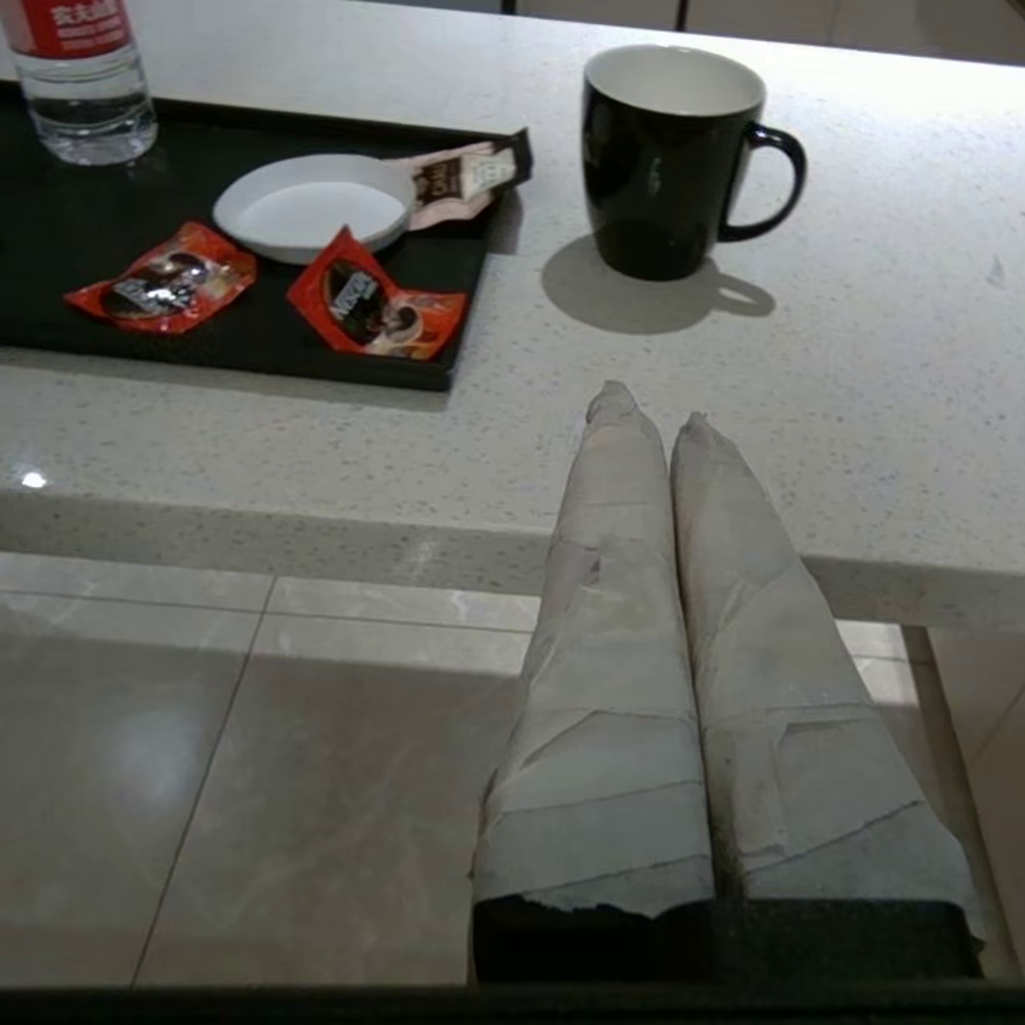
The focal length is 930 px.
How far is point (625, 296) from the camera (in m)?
0.442
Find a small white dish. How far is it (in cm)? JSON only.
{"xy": [289, 204], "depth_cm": 45.5}
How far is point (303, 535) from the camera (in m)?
0.341
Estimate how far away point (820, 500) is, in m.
0.371
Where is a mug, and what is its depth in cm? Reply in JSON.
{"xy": [688, 147], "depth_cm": 40.1}
